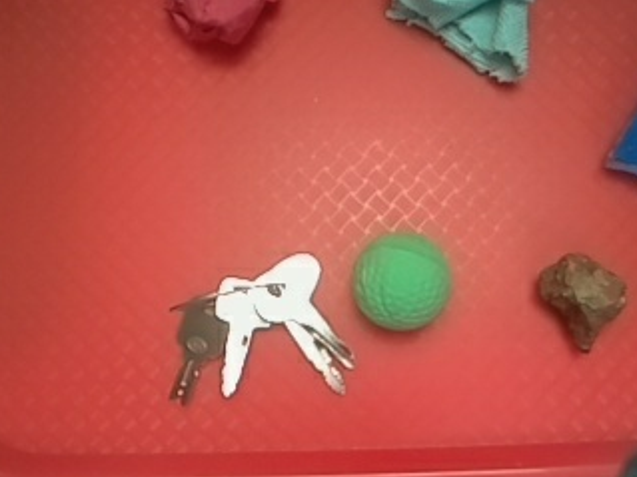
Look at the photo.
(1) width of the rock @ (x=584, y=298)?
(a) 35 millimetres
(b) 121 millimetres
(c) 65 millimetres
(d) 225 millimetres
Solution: a
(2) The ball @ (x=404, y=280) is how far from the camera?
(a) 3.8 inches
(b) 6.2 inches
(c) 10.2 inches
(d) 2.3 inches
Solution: c
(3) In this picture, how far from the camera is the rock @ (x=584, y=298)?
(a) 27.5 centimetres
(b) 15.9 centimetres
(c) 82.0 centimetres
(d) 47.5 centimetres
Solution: a
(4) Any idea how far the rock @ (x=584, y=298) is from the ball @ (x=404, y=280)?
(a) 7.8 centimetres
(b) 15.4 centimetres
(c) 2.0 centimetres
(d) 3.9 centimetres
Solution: a
